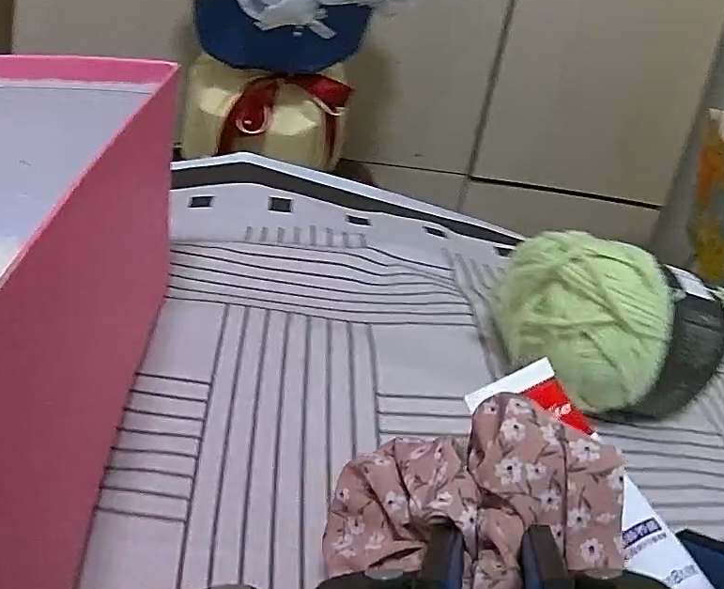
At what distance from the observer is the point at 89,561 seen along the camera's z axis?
0.689 ft

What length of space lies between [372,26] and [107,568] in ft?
2.890

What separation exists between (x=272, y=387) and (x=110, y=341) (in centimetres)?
9.0

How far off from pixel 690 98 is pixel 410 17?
0.474 metres

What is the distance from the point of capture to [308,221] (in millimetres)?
462

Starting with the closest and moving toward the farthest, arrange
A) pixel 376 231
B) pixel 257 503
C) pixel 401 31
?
1. pixel 257 503
2. pixel 376 231
3. pixel 401 31

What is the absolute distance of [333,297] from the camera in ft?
1.253

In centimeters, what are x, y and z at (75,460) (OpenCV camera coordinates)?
(-8.9, 4.7, 19.7)

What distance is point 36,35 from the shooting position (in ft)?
2.934

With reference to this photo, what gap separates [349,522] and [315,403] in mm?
151

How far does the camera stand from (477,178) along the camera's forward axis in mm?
1081

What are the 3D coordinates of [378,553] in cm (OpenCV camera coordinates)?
(0.3, 5.6, 14.5)

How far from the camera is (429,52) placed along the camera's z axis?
0.975m

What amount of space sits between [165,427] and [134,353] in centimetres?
3.4

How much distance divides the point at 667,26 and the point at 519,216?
0.394 metres

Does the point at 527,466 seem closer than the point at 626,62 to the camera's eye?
Yes

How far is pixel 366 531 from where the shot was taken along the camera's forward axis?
5.86 inches

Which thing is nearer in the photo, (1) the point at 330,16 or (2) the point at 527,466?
(2) the point at 527,466

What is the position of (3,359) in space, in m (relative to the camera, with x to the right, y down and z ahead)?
(-0.078, 0.012, 0.138)

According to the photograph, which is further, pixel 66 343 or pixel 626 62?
pixel 626 62

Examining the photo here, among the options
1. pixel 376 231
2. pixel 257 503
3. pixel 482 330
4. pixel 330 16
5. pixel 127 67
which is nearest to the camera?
pixel 257 503

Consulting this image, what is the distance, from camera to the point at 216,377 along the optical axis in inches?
12.05

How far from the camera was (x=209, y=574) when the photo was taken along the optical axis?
0.708ft
